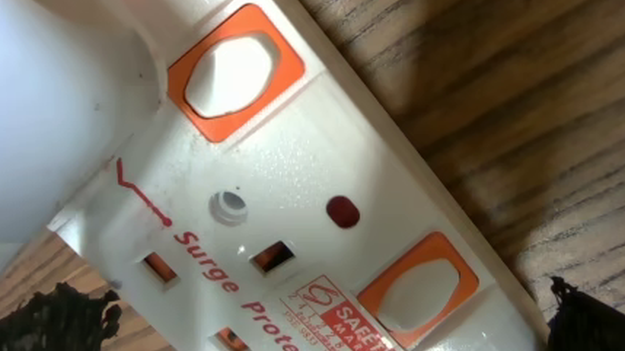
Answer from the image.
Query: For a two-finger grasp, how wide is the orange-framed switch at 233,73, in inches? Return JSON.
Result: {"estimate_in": 0.8}
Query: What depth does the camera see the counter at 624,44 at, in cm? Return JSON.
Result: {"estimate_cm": 9.2}
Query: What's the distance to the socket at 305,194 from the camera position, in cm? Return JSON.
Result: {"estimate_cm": 8.6}
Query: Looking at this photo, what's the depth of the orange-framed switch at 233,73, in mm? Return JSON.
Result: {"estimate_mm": 80}
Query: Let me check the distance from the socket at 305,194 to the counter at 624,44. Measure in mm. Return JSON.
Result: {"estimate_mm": 69}
